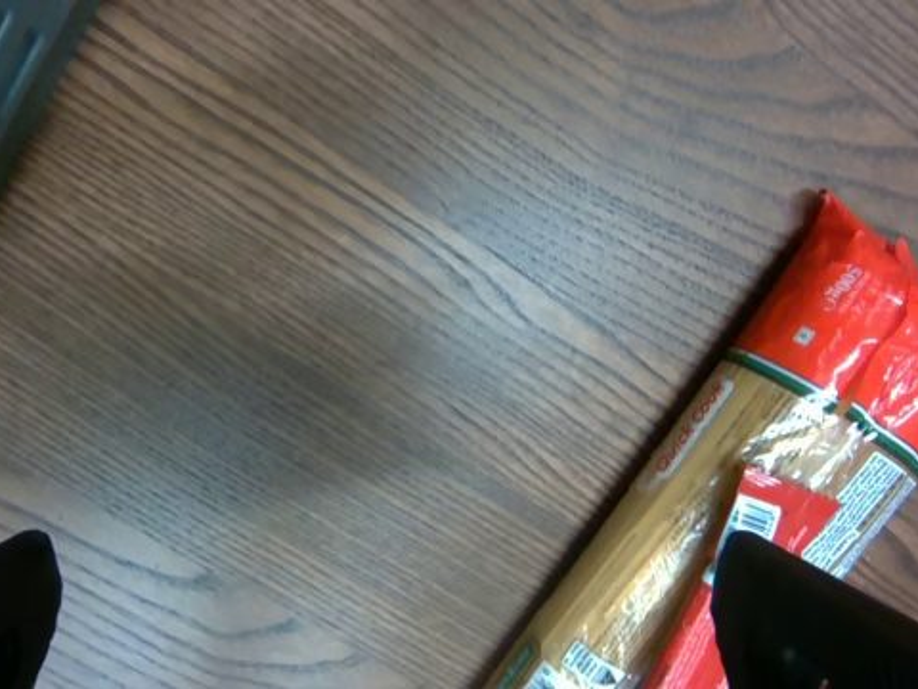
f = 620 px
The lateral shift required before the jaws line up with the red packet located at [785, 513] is 137 millimeters to the right.
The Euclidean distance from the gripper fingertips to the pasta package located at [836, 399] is 194 millimeters.
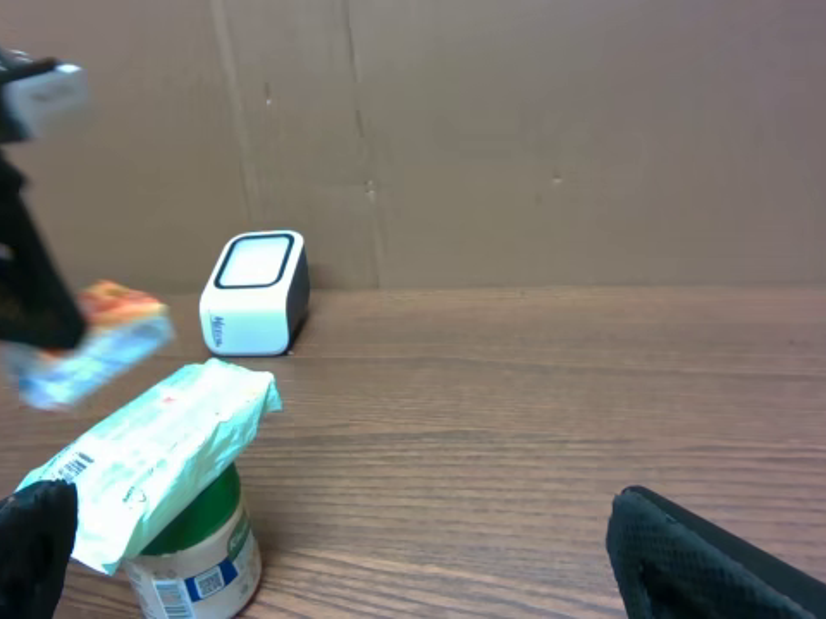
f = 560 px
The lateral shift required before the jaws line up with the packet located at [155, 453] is 85 millimeters to the left.
